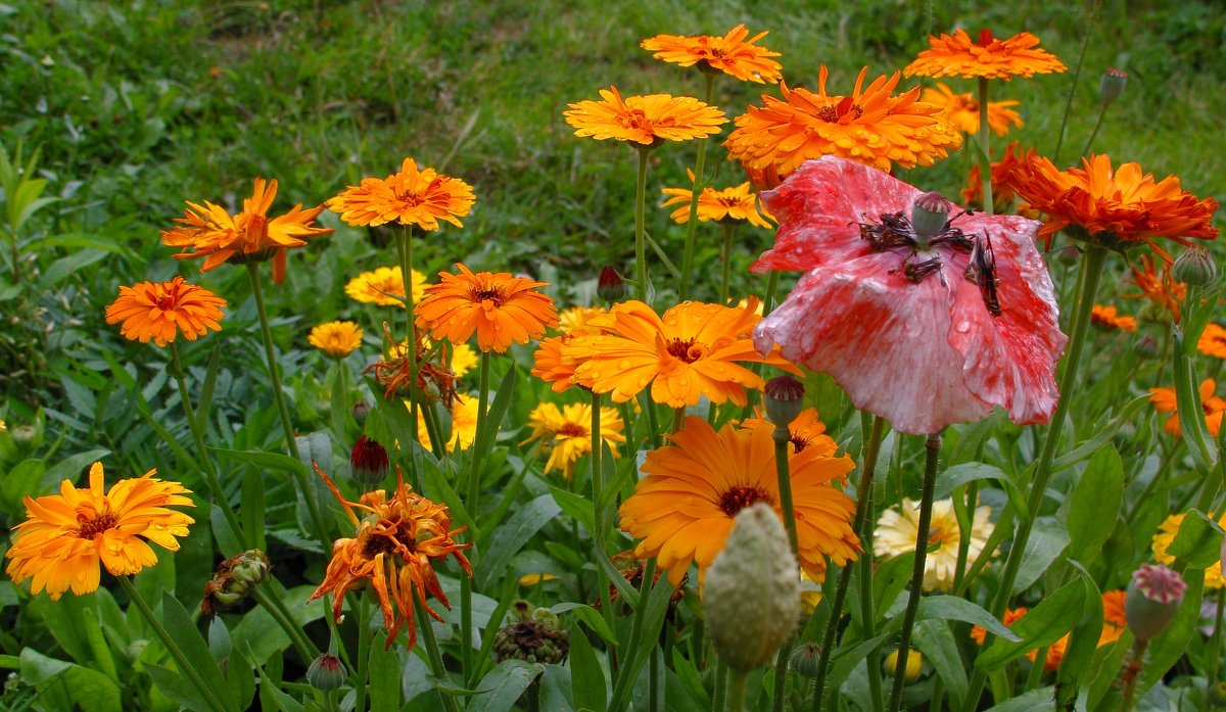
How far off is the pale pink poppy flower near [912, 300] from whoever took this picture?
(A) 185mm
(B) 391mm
B
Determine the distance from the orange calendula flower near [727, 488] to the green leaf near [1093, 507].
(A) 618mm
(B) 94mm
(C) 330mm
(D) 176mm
D
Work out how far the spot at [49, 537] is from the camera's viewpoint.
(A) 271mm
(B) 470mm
B
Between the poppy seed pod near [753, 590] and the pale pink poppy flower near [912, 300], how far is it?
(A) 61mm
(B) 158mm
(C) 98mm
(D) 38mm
C
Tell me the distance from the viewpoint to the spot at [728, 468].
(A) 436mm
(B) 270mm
A
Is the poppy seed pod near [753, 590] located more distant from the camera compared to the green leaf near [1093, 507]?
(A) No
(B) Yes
A
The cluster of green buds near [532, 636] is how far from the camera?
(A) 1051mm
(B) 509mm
B
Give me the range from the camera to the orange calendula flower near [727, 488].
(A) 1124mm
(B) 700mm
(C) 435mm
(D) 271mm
C
